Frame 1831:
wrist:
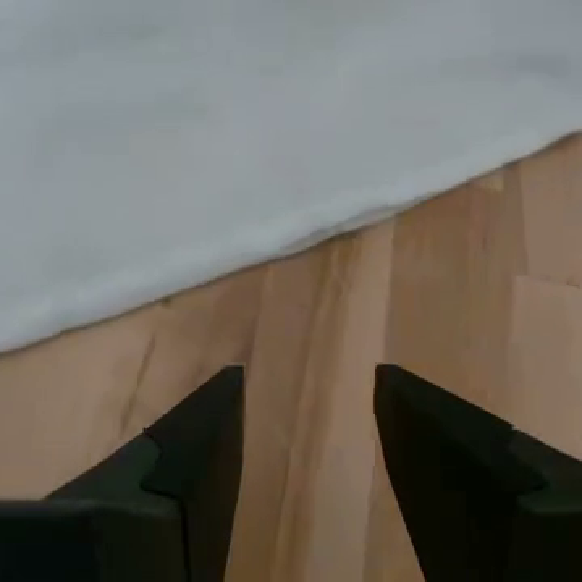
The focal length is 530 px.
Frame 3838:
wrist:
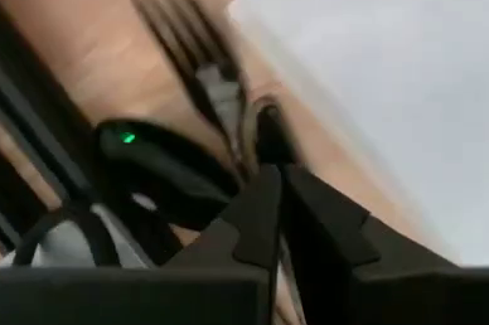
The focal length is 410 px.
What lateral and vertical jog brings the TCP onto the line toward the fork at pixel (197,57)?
Left by 27 mm, then up by 24 mm.
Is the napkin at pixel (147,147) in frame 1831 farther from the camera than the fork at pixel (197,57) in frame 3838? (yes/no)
Yes.
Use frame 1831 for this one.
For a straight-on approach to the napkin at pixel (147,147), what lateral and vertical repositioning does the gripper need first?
Left by 52 mm, then up by 41 mm.
